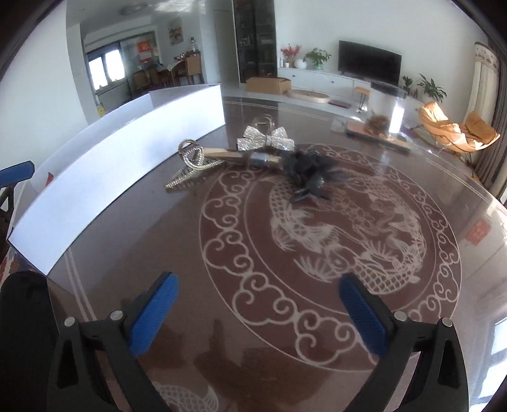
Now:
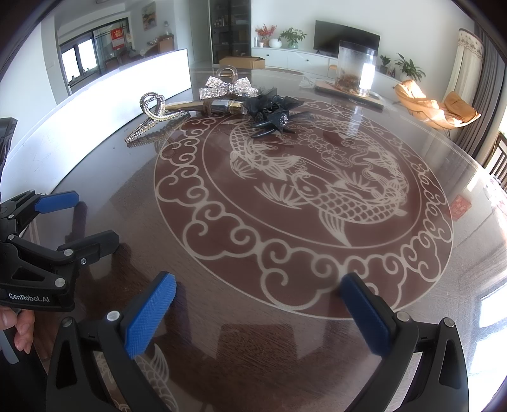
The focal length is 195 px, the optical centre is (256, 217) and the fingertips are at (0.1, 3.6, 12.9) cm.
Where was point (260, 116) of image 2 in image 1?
[299, 179]
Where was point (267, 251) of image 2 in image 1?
[302, 319]
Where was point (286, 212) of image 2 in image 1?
[319, 286]
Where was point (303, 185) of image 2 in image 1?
[335, 258]
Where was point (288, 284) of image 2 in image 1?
[316, 346]
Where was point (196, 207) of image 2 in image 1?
[243, 276]
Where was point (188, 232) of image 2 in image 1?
[237, 300]
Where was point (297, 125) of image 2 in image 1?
[331, 185]
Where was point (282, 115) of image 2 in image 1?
[319, 180]
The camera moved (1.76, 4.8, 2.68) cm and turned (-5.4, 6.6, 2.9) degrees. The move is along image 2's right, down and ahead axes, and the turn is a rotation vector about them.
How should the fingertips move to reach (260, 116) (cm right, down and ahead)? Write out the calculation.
In image 1: (299, 179)
Lens distortion: too large to triangulate
Estimated depth ≈ 20.9 cm
Right of the camera ≈ 0.5 cm
Down from the camera ≈ -12.0 cm
Offset = (right, down, depth) - fingertips = (0.5, -12.0, 20.9) - (0.1, 3.6, 12.9) = (0.4, -15.6, 8.0) cm
Is that point where the fingertips would close? no
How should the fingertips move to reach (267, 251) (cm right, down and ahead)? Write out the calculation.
In image 1: (302, 319)
Lens distortion: too large to triangulate
Estimated depth ≈ 13.0 cm
Right of the camera = (x - centre x) · depth / focal length = (267 - 256) · 13.0 / 195 = 0.7 cm
Down from the camera = (y - centre y) · depth / focal length = (251 - 217) · 13.0 / 195 = 2.3 cm
Offset = (right, down, depth) - fingertips = (0.7, 2.3, 13.0) - (0.1, 3.6, 12.9) = (0.6, -1.3, 0.1) cm
Is that point where the fingertips would close? maybe
